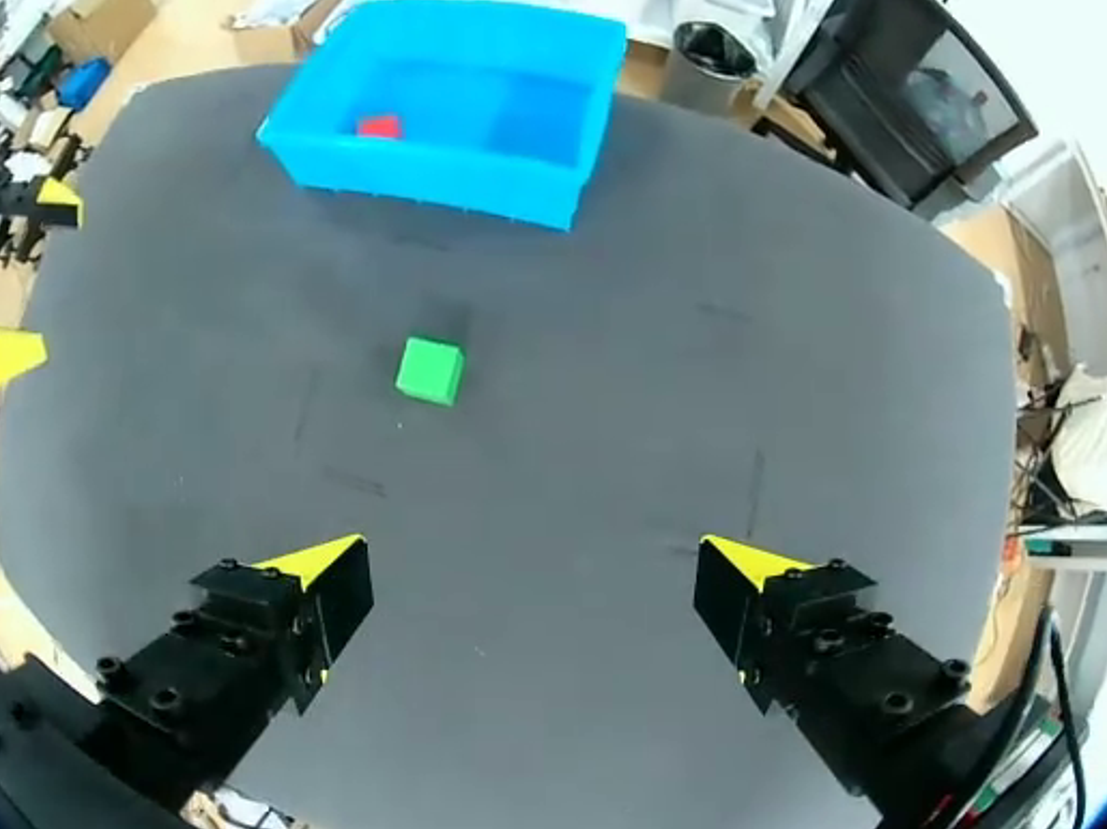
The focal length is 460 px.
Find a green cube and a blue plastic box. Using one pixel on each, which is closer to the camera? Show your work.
Green cube: pixel (433, 366), depth: about 24.4 cm
Blue plastic box: pixel (495, 89), depth: about 31.2 cm
Comparison: 24.4 < 31.2
Closer to the camera: green cube
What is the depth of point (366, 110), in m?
0.304
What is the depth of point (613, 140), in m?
0.310
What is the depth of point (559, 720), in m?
0.237
